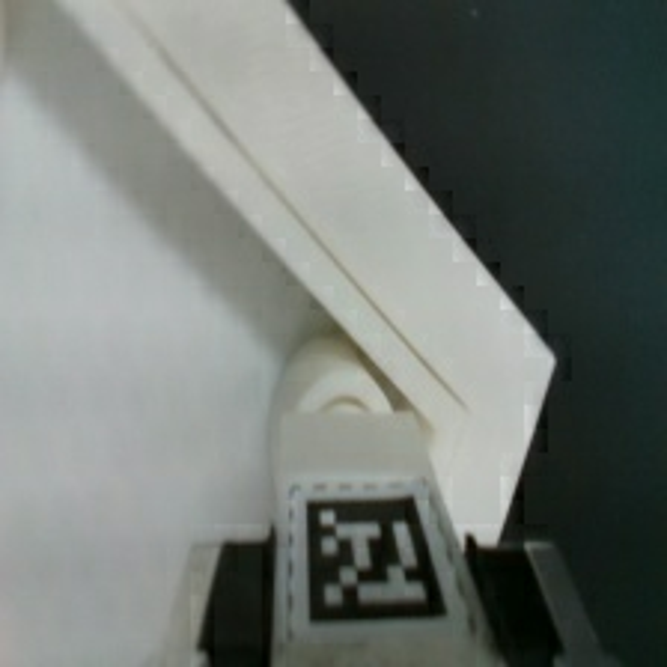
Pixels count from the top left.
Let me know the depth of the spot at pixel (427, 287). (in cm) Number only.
12.3
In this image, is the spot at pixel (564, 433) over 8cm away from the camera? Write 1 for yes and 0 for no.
1
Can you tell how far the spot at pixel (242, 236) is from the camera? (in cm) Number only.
13.2
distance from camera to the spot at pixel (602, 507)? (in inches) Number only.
7.2
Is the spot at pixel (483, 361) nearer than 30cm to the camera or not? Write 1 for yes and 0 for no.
1
